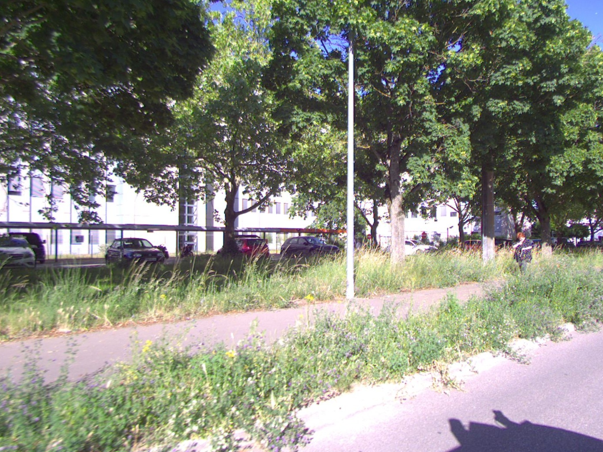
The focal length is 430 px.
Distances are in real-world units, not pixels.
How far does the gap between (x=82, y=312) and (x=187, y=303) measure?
5.64 feet

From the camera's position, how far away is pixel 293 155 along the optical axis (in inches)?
741

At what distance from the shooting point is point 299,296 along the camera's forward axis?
30.3 feet

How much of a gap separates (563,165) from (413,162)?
8588mm

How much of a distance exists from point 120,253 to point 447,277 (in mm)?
13457

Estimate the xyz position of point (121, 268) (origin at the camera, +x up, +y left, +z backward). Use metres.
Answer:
(-1.65, 7.20, -17.61)

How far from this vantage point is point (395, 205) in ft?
43.7

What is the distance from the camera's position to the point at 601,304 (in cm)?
814

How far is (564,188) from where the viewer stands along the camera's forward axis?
60.6 feet

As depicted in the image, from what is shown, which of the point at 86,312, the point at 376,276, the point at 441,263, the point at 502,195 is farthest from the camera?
the point at 502,195

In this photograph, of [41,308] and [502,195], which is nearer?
[41,308]

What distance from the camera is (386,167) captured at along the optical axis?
42.5 ft

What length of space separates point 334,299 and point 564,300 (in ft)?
14.7

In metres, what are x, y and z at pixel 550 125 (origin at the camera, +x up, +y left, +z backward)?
(2.76, -7.09, -12.19)

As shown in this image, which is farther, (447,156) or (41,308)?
(447,156)

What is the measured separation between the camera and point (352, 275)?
9.70 meters

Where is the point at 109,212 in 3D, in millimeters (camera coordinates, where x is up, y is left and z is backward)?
(1384, 20784, -47602)

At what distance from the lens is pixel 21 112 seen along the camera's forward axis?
8.68 m

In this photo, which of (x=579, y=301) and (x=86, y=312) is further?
(x=579, y=301)

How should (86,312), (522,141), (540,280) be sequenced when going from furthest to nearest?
(522,141)
(540,280)
(86,312)

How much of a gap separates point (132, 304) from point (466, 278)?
9.82 meters

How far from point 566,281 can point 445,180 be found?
12.7 feet

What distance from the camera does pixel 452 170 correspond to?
13.0 metres
